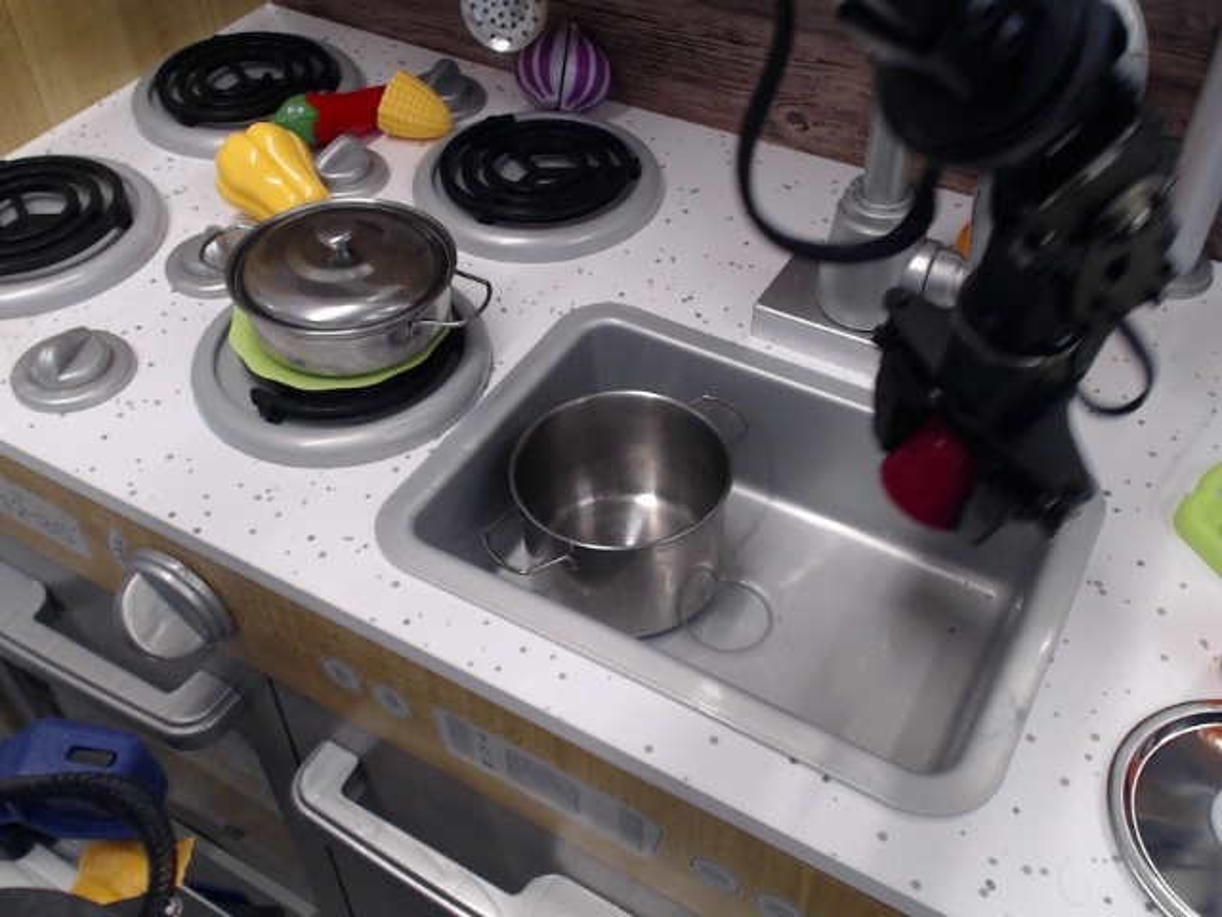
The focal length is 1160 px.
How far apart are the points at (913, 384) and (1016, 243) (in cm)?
10.3
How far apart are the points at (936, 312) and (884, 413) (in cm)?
4.7
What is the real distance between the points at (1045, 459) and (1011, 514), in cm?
2.6
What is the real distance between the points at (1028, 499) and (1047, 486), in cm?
0.8
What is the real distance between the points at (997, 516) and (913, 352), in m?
0.07
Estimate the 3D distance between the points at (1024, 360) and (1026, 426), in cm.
4.6
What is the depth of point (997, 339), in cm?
36.1
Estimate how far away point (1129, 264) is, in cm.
32.6
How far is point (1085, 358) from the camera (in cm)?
39.6
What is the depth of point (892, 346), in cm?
43.3
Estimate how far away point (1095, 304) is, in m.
0.34
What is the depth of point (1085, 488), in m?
0.39
